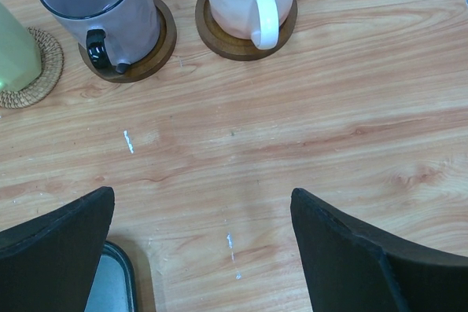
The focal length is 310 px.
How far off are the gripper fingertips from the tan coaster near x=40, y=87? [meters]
My estimate: 0.278 meters.
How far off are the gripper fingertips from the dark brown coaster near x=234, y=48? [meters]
My estimate: 0.216 meters.
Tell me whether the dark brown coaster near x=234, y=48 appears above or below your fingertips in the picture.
The dark brown coaster near x=234, y=48 appears above the fingertips in the picture.
